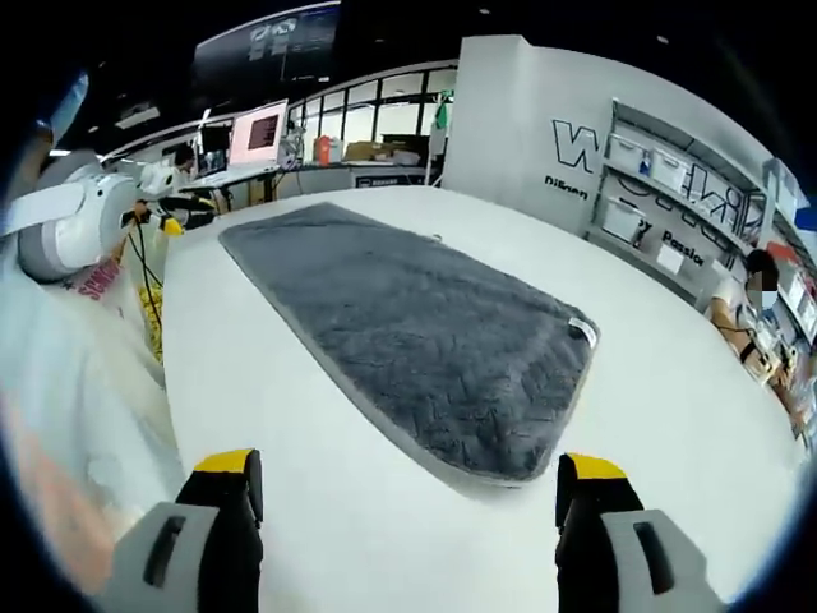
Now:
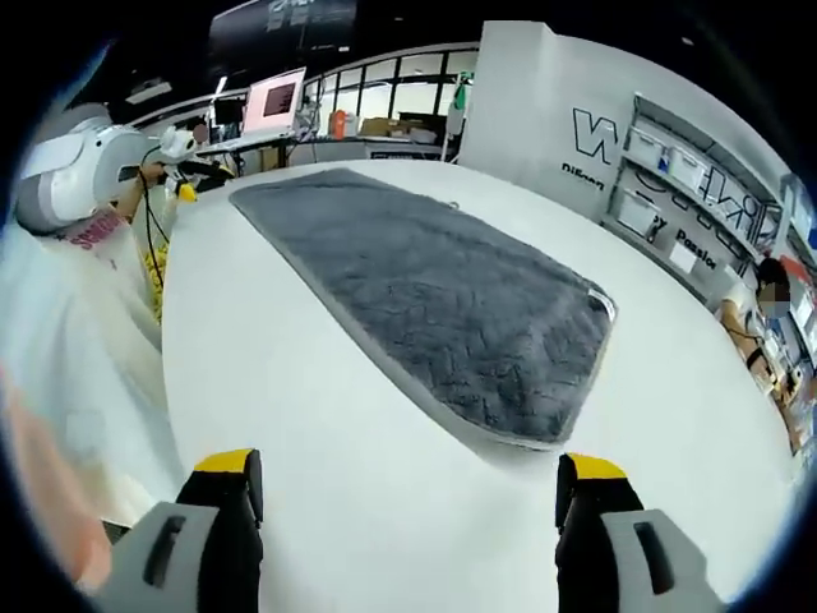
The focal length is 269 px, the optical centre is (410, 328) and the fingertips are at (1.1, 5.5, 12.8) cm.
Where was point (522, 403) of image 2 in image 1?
[499, 443]
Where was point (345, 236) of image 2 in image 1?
[330, 284]
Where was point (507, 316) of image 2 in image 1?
[486, 356]
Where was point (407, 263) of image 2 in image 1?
[390, 310]
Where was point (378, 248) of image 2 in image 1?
[362, 295]
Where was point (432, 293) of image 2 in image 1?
[413, 342]
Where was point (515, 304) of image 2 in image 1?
[494, 343]
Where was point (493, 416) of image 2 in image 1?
[472, 459]
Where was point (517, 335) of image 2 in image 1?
[495, 378]
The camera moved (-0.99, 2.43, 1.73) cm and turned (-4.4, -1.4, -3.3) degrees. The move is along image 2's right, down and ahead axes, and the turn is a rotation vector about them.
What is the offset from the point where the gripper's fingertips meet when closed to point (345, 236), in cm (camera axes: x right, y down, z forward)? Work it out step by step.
In image 1: (330, 284)
Lens distortion: too large to triangulate
Depth ~ 31.2 cm
Right of the camera ~ -8.0 cm
Down from the camera ~ -11.3 cm
From the fingertips = (right, down, depth) - fingertips = (-8.0, -11.3, 31.2) - (1.1, 5.5, 12.8) = (-9.1, -16.8, 18.4) cm
Between the fingers? no
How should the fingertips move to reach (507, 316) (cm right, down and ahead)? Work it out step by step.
In image 1: (486, 356)
Lens distortion: too large to triangulate
Depth ~ 23.0 cm
Right of the camera ~ 8.7 cm
Down from the camera ~ -1.1 cm
From the fingertips = (right, down, depth) - fingertips = (8.7, -1.1, 23.0) - (1.1, 5.5, 12.8) = (7.6, -6.6, 10.2) cm
Between the fingers? no
